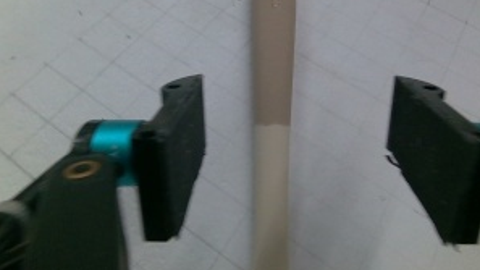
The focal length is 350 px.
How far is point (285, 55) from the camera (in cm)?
17.0
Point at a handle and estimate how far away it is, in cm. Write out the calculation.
Pixel: (272, 92)
Endpoints: (252, 110), (290, 110)
Apparent size = 290 - 252 = 38 px
Real size ≈ 1.7 cm
Depth = focal length * real size / apparent size = 350 * 1.7 / 38 = 15.7 cm
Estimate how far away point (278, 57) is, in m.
0.168
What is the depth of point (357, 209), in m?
0.147
